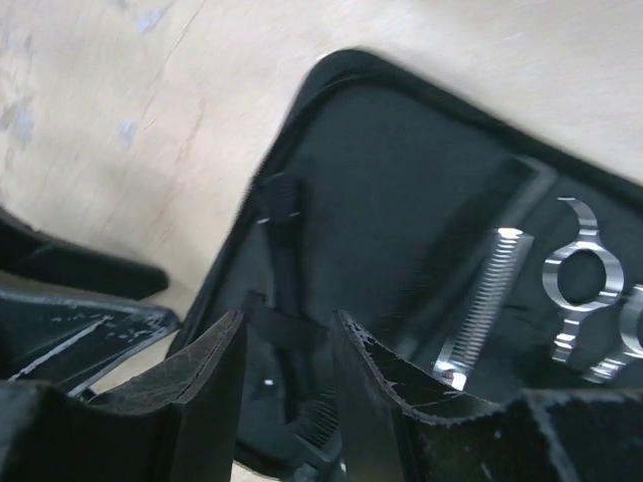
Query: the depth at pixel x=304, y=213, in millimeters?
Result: 215
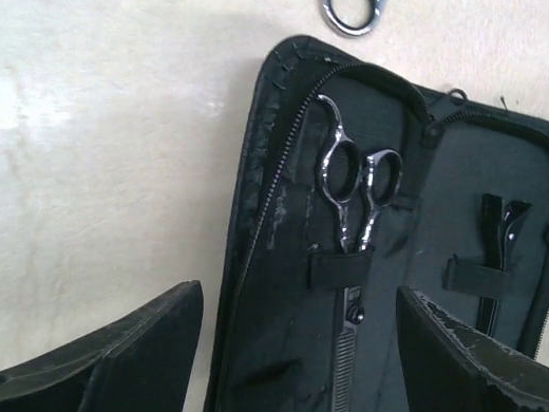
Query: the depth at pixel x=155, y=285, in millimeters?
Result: 199
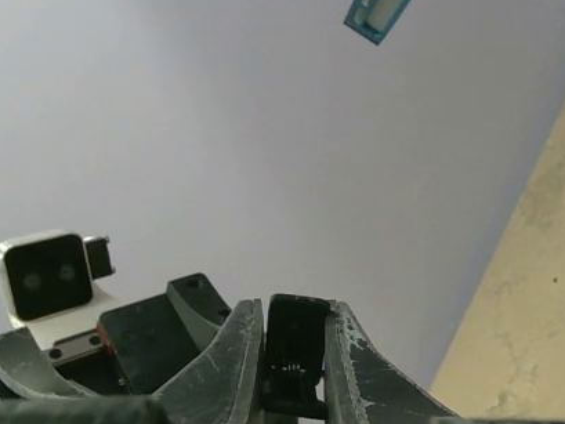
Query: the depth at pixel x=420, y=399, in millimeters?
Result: 83
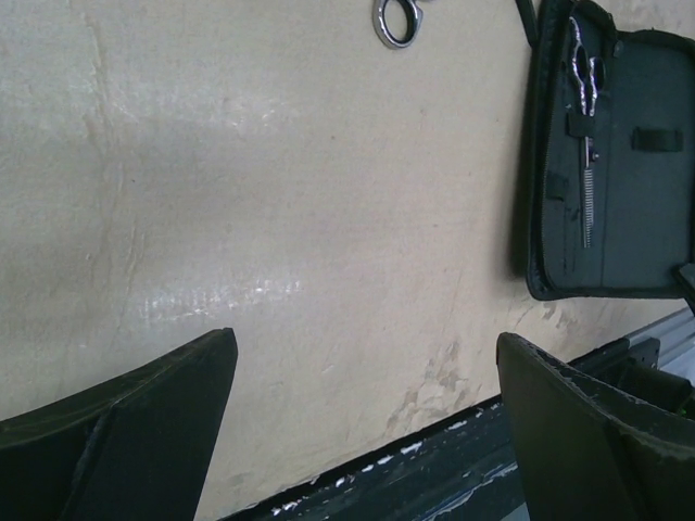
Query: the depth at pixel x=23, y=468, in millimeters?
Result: 65
